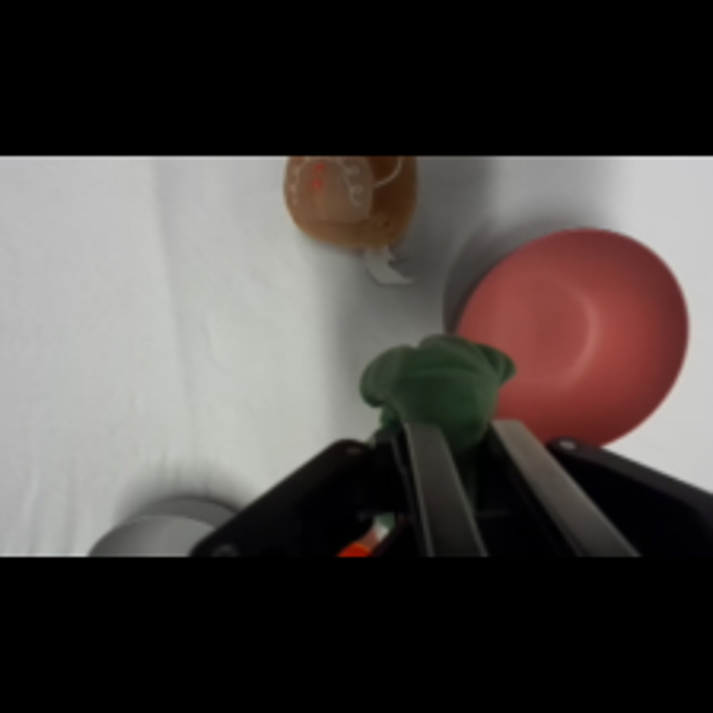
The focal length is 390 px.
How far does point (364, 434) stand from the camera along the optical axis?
37.0 cm

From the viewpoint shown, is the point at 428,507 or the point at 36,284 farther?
the point at 36,284

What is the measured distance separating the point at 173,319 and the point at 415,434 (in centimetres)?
30.8

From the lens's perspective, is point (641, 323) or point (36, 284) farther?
point (36, 284)

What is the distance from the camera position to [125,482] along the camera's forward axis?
1.273ft

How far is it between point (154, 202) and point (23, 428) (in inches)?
10.20

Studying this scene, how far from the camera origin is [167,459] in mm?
382

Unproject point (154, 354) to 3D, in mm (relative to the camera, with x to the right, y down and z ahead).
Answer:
(-190, -6, 359)

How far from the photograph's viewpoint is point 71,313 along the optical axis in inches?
13.87

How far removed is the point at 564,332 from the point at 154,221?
0.371 meters

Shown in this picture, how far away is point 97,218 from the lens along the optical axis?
0.333m

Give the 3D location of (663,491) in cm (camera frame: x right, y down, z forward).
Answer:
(6.9, 3.0, 8.7)

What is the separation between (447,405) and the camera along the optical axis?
127 millimetres

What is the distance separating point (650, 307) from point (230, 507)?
41.5 cm

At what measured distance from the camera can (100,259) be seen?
0.341 meters

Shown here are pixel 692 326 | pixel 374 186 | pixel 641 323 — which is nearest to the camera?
pixel 374 186

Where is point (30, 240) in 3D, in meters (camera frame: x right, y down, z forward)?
(-0.288, -0.107, 0.339)

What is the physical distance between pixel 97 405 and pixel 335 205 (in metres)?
0.303

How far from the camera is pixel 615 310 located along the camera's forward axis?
0.320 meters

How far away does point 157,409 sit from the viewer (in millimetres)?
370

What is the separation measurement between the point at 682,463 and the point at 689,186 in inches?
9.85

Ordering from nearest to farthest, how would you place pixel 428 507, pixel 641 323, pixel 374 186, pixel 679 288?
pixel 428 507, pixel 374 186, pixel 679 288, pixel 641 323
